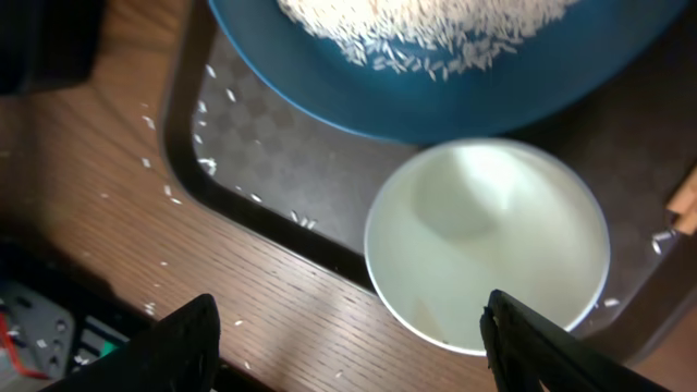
Question: What would it take, sideways and vertically, for the arm to point at the rice? Answer in a sentence.
Answer: To point right at the rice, I need to shift 5.7 cm right and 7.2 cm up.

Question: how far is the black tray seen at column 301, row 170 away from the gripper tips
Answer in a sentence.
Answer: The black tray is located 13.2 cm from the end effector's fingertips.

Question: Right or left: which way to slide the gripper toward the white cup? Answer in a sentence.
Answer: For alignment with the white cup, the direction of travel is right.

